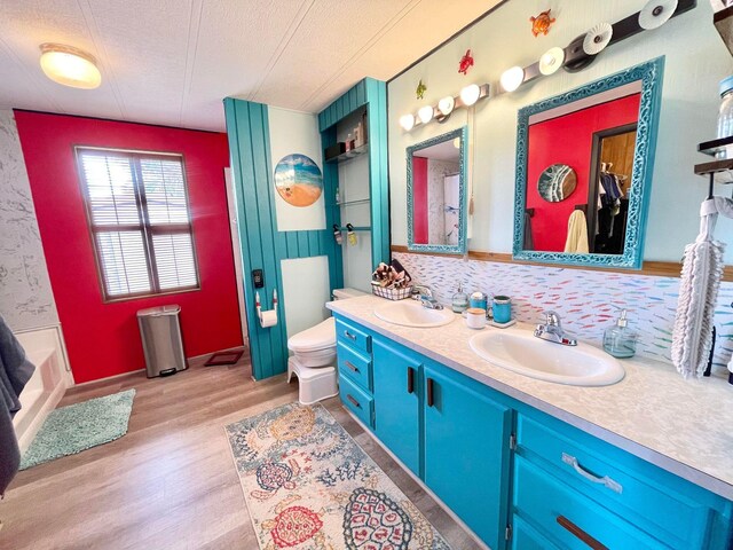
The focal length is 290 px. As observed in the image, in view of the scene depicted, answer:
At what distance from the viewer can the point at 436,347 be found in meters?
1.29

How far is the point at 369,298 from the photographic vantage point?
2250 mm

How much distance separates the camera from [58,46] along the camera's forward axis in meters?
1.61

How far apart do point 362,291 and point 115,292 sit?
2425mm

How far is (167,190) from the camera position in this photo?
9.82 ft

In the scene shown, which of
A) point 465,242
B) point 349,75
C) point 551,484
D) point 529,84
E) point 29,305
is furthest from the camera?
point 29,305

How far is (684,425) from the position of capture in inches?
29.7

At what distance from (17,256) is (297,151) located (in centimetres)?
250

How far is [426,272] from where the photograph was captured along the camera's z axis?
6.79ft

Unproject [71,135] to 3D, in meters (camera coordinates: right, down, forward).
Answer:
(-2.56, -1.21, 2.55)

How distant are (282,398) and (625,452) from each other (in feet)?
7.47

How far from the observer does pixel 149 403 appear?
2.46 meters

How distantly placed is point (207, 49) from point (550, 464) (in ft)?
8.35

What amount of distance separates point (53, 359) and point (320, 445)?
100 inches

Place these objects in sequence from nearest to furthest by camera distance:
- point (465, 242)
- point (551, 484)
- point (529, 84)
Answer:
point (551, 484) < point (529, 84) < point (465, 242)

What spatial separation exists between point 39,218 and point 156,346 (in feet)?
4.73

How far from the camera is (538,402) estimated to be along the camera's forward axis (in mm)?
892

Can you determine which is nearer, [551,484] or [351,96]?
[551,484]

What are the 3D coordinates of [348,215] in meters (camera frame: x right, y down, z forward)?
(-0.17, -0.58, 2.87)

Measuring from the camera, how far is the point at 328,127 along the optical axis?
2688 millimetres

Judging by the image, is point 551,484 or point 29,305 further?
point 29,305

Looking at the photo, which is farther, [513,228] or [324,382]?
[324,382]

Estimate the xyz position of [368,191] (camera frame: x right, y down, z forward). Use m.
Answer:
(0.01, -0.71, 2.49)
